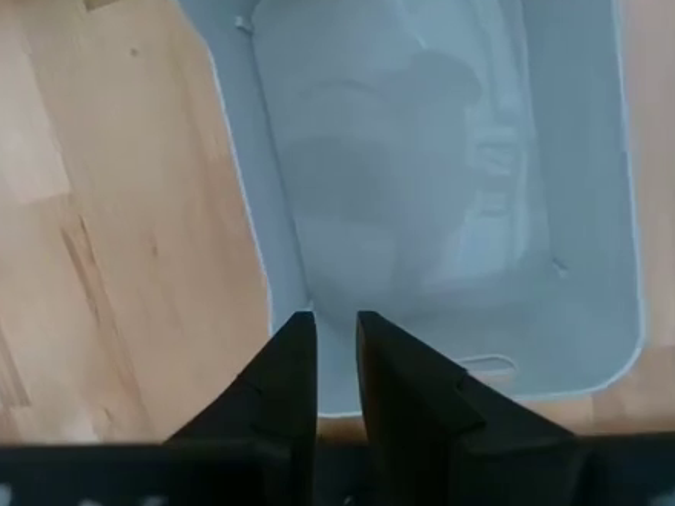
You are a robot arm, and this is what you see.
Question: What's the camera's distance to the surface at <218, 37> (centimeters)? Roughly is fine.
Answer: 20 centimeters.

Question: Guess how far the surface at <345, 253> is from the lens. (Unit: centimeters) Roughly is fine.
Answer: 28 centimeters.

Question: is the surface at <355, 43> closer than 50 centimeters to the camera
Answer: Yes.

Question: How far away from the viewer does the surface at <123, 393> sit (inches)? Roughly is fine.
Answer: 13 inches.

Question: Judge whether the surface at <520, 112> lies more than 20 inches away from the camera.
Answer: No.

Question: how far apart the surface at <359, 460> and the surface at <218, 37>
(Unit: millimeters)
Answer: 247 millimeters.

